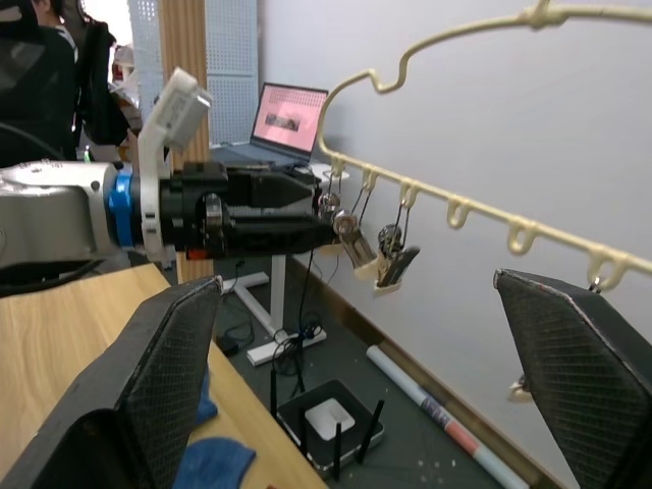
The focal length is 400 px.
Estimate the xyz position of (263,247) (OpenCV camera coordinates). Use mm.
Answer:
(-39, 2, 242)

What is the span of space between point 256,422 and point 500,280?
326 millimetres

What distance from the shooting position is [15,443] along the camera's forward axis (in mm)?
337

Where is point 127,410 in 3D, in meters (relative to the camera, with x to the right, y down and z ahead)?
(-0.030, 0.025, 0.058)

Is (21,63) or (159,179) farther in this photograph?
(21,63)

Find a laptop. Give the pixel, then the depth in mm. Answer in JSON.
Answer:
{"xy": [290, 121], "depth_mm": 1406}

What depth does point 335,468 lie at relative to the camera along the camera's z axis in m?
1.035

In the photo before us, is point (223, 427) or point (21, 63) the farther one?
point (21, 63)

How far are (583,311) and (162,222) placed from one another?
0.710ft

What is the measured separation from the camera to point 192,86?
8.39 inches

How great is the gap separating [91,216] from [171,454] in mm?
191

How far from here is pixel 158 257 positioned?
24.2cm

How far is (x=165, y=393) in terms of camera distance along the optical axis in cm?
7.0

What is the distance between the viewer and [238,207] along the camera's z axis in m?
0.249

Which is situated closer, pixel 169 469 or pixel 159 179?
pixel 169 469

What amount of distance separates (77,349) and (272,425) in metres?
0.239

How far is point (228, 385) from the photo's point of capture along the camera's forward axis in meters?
0.401

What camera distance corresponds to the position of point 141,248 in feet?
0.792
